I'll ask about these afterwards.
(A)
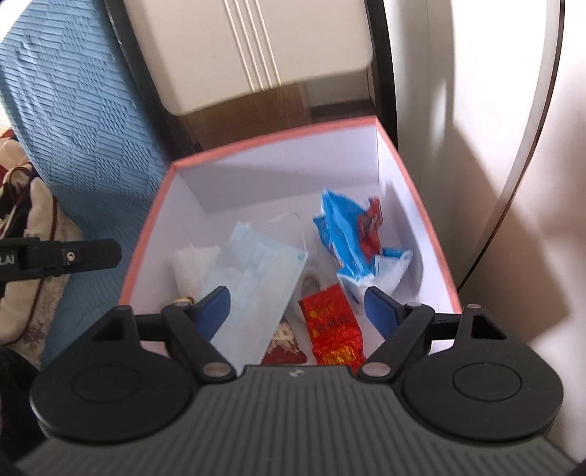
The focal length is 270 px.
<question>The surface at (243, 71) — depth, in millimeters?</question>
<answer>298</answer>
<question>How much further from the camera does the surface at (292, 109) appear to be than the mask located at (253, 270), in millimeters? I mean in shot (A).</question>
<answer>504</answer>
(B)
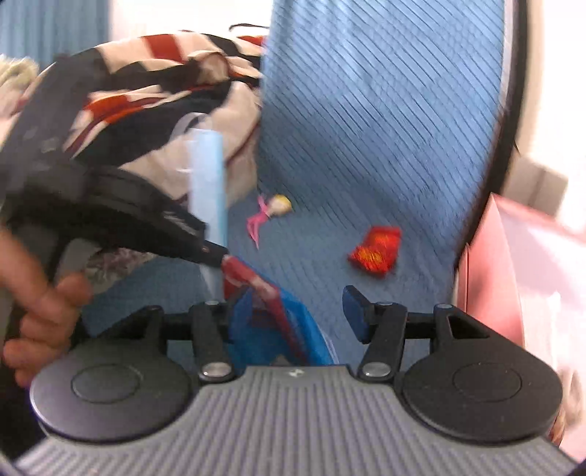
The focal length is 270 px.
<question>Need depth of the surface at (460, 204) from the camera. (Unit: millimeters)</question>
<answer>323</answer>
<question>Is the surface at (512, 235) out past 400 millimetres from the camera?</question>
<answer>no</answer>
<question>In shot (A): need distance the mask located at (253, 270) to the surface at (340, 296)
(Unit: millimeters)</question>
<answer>104</answer>
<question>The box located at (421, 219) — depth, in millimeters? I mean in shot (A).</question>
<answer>236</answer>
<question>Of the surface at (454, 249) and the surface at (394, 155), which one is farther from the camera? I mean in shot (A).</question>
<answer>surface at (454, 249)</answer>
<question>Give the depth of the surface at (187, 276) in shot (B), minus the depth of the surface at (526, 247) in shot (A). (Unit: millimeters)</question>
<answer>91</answer>
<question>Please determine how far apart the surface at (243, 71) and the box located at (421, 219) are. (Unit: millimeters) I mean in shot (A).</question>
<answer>273</answer>
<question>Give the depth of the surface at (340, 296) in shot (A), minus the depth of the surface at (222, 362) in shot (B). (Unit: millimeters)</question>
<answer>204</answer>
